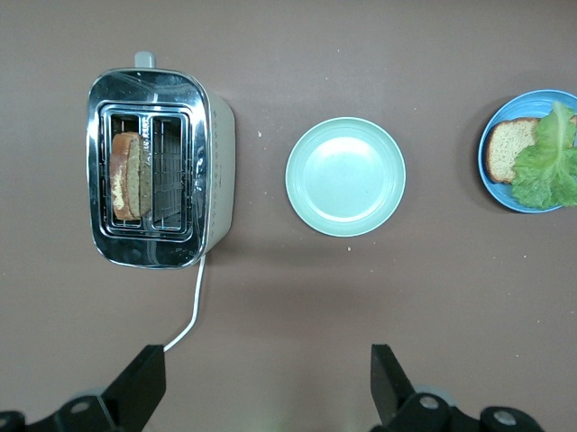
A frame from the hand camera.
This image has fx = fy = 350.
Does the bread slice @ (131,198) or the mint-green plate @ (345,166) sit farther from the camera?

The mint-green plate.

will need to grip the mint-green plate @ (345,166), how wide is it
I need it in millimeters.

198 mm.

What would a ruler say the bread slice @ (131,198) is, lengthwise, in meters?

0.102 m.

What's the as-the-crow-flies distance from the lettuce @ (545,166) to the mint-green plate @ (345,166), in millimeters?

315 mm.

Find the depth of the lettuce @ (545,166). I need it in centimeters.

54.9 cm.

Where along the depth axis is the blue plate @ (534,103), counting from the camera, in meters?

0.567 m.

